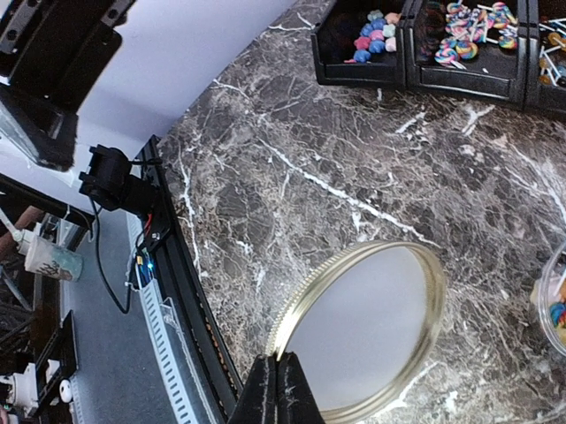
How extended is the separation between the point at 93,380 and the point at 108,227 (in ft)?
1.103

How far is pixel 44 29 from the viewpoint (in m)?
0.102

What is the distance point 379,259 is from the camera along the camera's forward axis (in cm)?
10.8

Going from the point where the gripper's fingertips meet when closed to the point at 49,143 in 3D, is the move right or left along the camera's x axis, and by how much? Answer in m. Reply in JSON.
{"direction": "left", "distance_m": 0.081}

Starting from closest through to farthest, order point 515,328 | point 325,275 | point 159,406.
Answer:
point 325,275
point 515,328
point 159,406

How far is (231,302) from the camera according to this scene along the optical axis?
34.1 cm

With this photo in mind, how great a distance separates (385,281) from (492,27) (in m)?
0.347

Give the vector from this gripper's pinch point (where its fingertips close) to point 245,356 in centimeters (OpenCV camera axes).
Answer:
(-3.2, 10.4, 20.9)

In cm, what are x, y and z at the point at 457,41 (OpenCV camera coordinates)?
(21.4, -20.0, 27.1)

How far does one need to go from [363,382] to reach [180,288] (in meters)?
0.332

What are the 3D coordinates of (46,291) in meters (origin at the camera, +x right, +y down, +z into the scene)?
(-2.475, 0.849, 2.570)

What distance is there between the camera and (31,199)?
0.563 m

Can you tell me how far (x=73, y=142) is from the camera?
0.104 meters

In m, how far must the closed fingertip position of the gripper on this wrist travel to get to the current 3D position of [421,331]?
0.073

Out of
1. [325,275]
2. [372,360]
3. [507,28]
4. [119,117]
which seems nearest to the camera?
[325,275]

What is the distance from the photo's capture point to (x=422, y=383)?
0.649ft

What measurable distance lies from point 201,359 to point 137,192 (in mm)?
291

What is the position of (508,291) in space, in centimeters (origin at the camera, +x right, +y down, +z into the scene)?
(18.5, 6.2, 18.4)

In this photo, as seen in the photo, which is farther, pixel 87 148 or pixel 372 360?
pixel 87 148

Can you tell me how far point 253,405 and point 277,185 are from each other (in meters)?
0.316

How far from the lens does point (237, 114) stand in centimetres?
47.9

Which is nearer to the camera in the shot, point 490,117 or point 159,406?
point 490,117

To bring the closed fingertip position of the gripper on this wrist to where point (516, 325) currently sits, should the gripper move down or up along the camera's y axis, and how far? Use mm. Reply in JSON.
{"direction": "down", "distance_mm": 35}

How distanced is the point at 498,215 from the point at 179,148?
520 mm

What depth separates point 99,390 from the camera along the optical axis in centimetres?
43.8

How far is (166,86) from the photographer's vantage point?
592 mm
